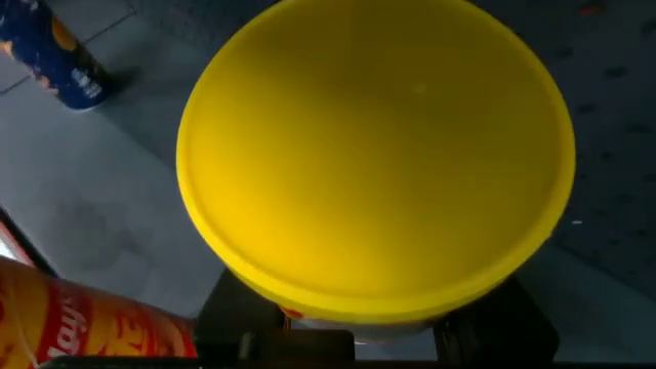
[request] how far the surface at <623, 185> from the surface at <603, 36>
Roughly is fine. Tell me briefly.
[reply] They're about 10 centimeters apart.
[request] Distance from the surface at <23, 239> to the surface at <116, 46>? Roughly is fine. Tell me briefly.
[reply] Roughly 29 centimeters.
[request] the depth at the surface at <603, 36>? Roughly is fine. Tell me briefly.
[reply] I'd estimate 16 centimeters.
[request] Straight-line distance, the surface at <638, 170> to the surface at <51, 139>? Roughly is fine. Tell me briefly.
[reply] Around 53 centimeters.
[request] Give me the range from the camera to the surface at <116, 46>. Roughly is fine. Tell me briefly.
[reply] 47 centimeters, roughly.
